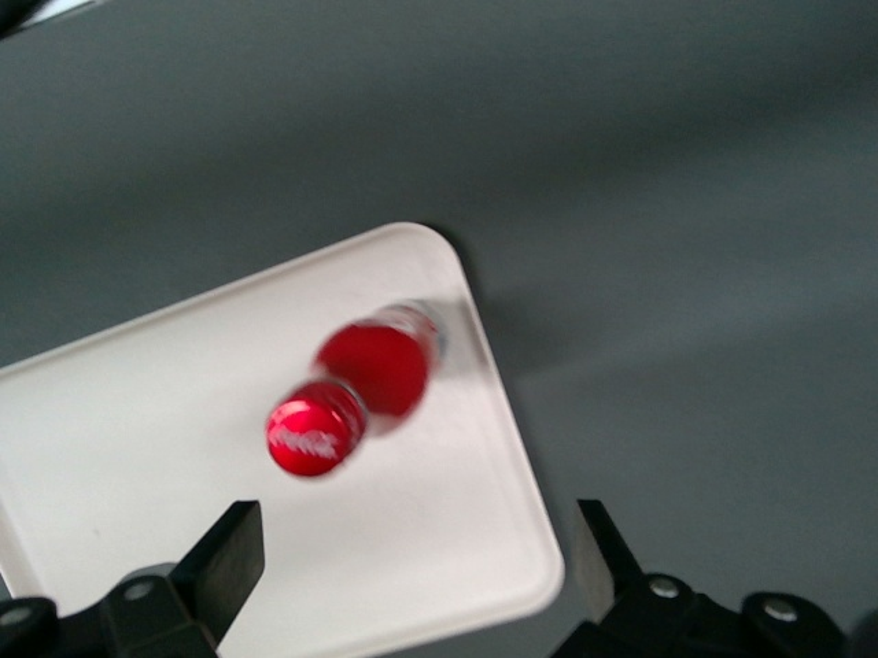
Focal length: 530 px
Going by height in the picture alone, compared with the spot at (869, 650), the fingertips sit higher.
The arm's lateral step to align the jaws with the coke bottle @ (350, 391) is 2.5 centimeters left.
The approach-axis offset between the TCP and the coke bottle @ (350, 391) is 4.2 centimeters.
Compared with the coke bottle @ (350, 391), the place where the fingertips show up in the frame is lower.
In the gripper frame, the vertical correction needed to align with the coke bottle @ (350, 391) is 2.6 centimeters up.
